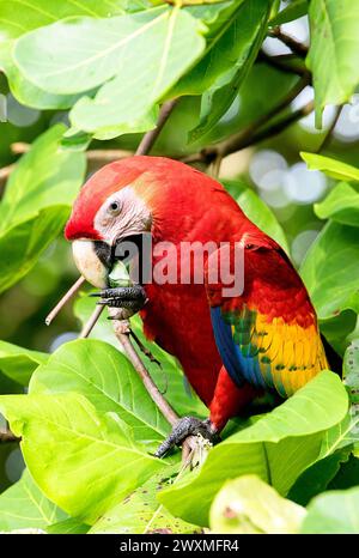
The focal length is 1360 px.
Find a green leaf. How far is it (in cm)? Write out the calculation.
Location: (266, 448)
Endpoints: (170, 510), (345, 393)
Size in the image = √((345 − 170)² + (510 − 393)²) = 211 px
Physical size ≈ 16.6 cm
Depth = focal length × physical size ÷ size in the image = 1360 × 16.6 ÷ 211 = 107.0 cm
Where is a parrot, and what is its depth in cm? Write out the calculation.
Location: (192, 307)
Endpoints: (105, 165), (285, 398)
Size in the image = √((285 − 105)² + (398 − 165)²) = 294 px
Physical size ≈ 29.9 cm
Depth = focal length × physical size ÷ size in the image = 1360 × 29.9 ÷ 294 = 138.3 cm
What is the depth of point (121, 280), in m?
1.383
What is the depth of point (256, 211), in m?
1.515
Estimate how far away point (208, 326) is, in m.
1.404
